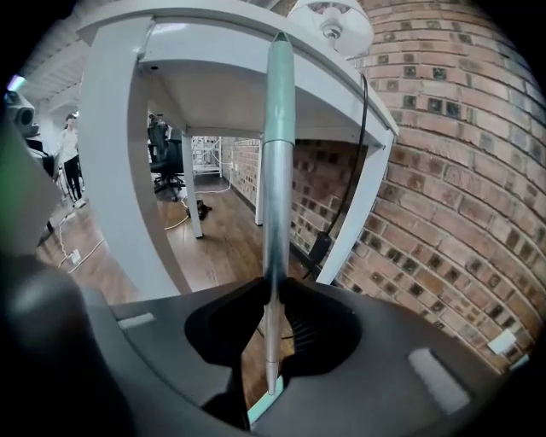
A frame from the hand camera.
Query: What is the distance between the camera and the table leg near column 368, row 204?
Result: approx. 0.328 m
Query: What's the depth of the spot at pixel column 182, row 235 in this frame?
Result: approx. 0.850 m
Query: Estimate, in the real 3D scene, the distance from the spot at pixel column 196, row 157 to the table leg near column 368, row 204.
Result: approx. 2.947 m
Query: Quick one: the spot at pixel column 313, row 142 nearer the lens than the spot at pixel column 255, row 235? Answer yes or no.
Result: yes
Query: Pick the farther one: the spot at pixel column 206, row 193 or the spot at pixel column 196, row 157.
Result: the spot at pixel column 196, row 157
